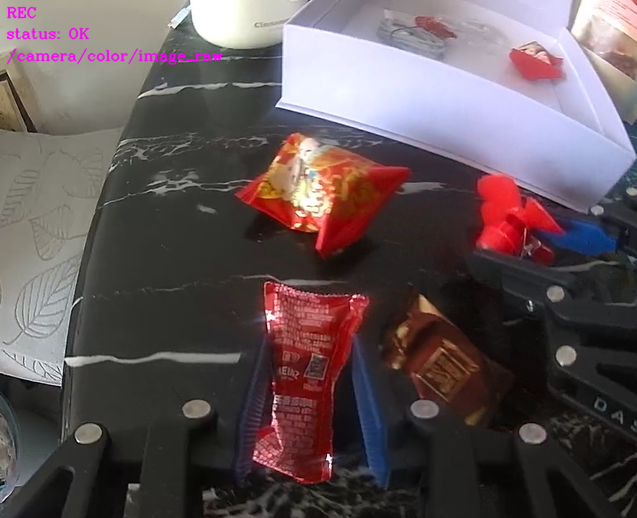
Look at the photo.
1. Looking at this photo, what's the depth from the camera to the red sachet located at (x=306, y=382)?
The camera is separated from the red sachet located at (x=306, y=382) by 0.115 m.
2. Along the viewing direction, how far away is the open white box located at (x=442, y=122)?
The open white box located at (x=442, y=122) lies at roughly 0.186 m from the camera.
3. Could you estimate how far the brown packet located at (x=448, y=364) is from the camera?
Relative to the camera, the brown packet located at (x=448, y=364) sits at a depth of 0.132 m.
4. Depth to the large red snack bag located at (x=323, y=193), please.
The z-distance from the camera to the large red snack bag located at (x=323, y=193) is 0.142 m.
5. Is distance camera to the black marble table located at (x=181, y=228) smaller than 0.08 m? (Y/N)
N
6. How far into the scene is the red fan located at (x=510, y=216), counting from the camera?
The depth at the red fan located at (x=510, y=216) is 0.151 m.
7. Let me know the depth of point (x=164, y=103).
The image puts point (x=164, y=103) at a depth of 0.214 m.
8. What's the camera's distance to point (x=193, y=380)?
Measured from the camera, point (x=193, y=380) is 0.133 m away.
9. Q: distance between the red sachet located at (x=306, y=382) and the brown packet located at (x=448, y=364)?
A straight line from the red sachet located at (x=306, y=382) to the brown packet located at (x=448, y=364) would be 0.057 m long.
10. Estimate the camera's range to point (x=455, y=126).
Judging by eye, point (x=455, y=126) is 0.185 m from the camera.
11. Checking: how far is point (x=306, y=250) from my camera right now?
Measured from the camera, point (x=306, y=250) is 0.167 m away.
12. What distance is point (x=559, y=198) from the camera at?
The z-distance from the camera to point (x=559, y=198) is 0.195 m.
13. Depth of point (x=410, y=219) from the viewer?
Relative to the camera, point (x=410, y=219) sits at a depth of 0.180 m.
